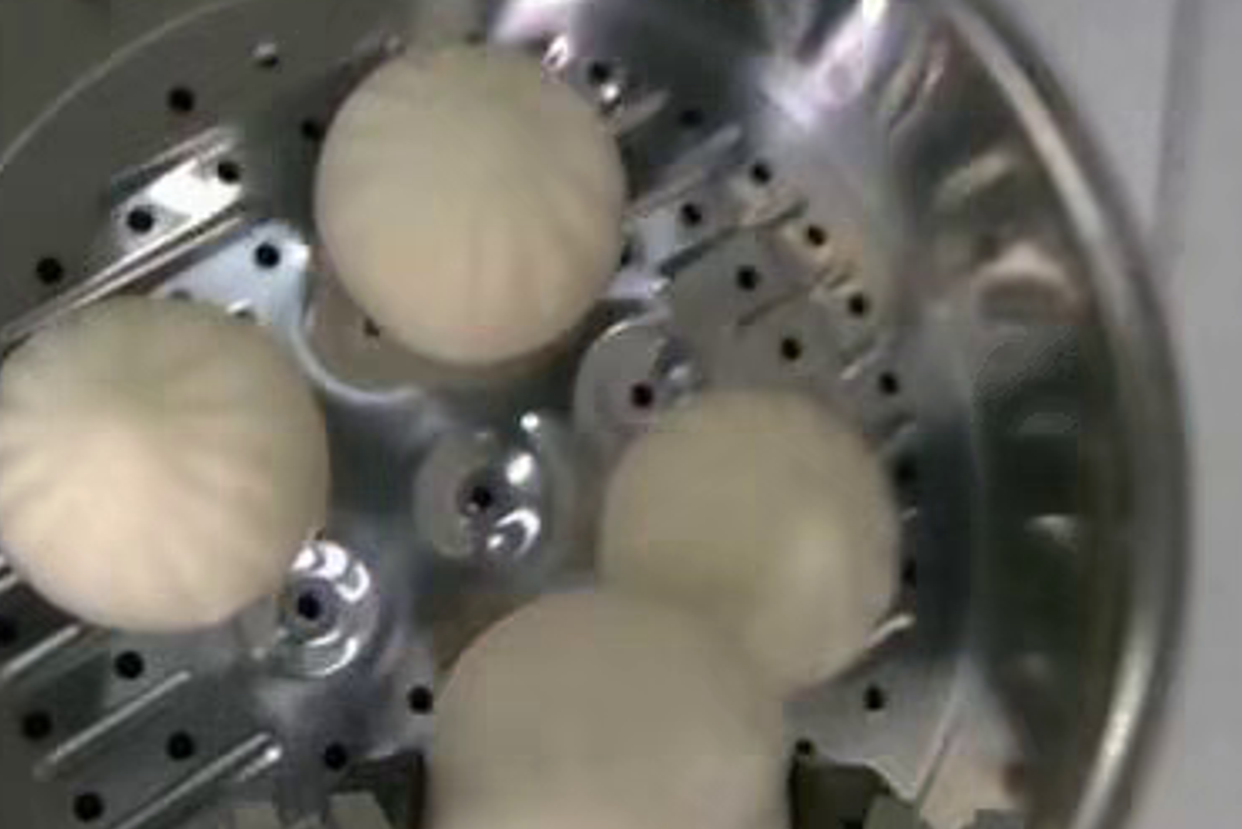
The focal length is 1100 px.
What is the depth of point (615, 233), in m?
0.266
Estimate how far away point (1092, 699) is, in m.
0.234
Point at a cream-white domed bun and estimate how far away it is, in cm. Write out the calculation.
Location: (149, 424)
Opposite edges: (151, 300), (151, 629)
Size in the image = 629 - 300 = 329 px
Real size ≈ 7.1 cm
Distance = focal length × real size / size in the image = 1100 × 7.1 / 329 = 23.7 cm
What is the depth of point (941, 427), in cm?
28.9
